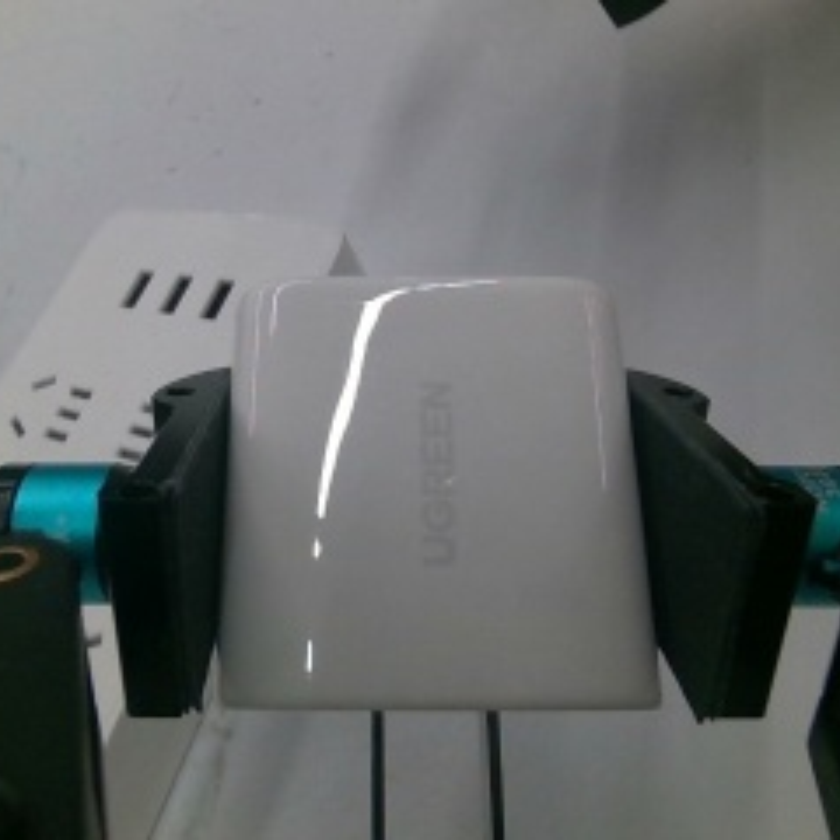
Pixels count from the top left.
**Can I get the width of the white charger block at 439,568 in m? Reply in plain English.**
0.041 metres wide.

**Where along the depth axis is the white charger block at 439,568, counting from the camera in m? Reply in plain English.**
The depth is 0.073 metres.

